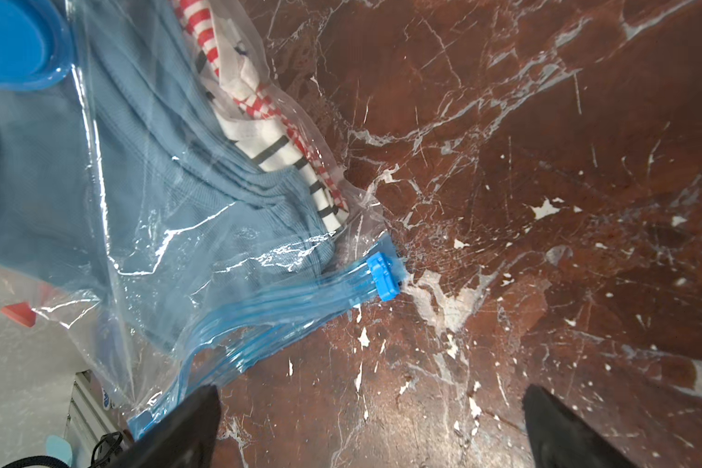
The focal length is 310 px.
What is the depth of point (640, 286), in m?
0.143
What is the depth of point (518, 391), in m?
0.166
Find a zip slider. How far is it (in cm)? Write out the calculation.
Pixel: (383, 275)
Edge pixels: (375, 254), (391, 299)
Apparent size = sqrt((391 - 375)**2 + (299 - 254)**2) = 48 px
Real size ~ 3.1 cm
Distance from the camera = focal length * real size / apparent size = 310 * 3.1 / 48 = 20.0 cm
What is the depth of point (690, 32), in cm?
14.3
